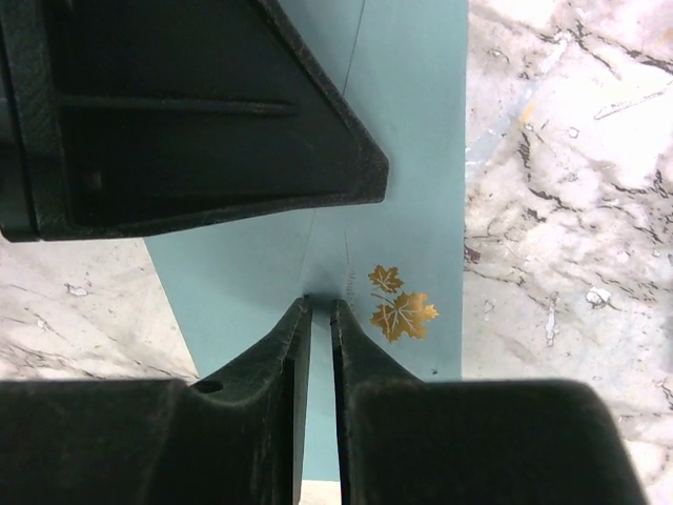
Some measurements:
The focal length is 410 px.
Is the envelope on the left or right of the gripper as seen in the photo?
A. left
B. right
B
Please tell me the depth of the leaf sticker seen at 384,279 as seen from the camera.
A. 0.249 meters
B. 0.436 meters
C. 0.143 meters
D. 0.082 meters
C
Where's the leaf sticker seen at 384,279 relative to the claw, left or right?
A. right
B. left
A
